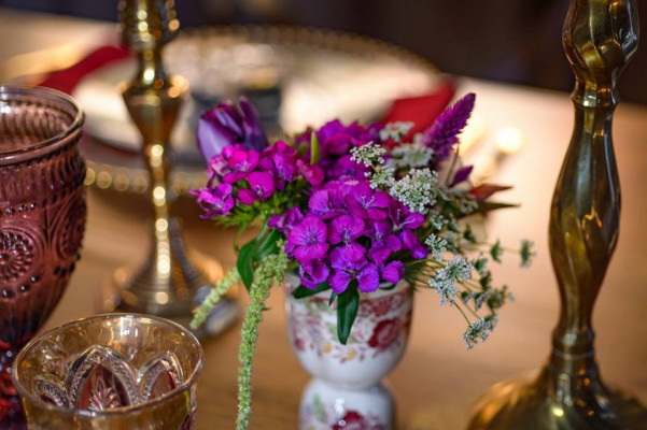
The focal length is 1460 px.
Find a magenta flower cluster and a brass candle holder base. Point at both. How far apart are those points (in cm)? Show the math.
Magenta flower cluster: pixel (350, 237), depth: about 82.4 cm
Brass candle holder base: pixel (170, 286), depth: about 107.2 cm
Difference in the image plane: about 13.3 cm
Depth difference = 107.2 - 82.4 = 24.8 cm
Straight-line distance = sqrt(difference in the image plane^2 + depth difference^2) = sqrt(13.3^2 + 24.8^2) = 28.1 cm
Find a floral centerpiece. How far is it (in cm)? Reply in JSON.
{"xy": [349, 216], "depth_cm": 82.5}
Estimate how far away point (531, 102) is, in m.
1.401
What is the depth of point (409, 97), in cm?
134.2
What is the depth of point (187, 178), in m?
1.206
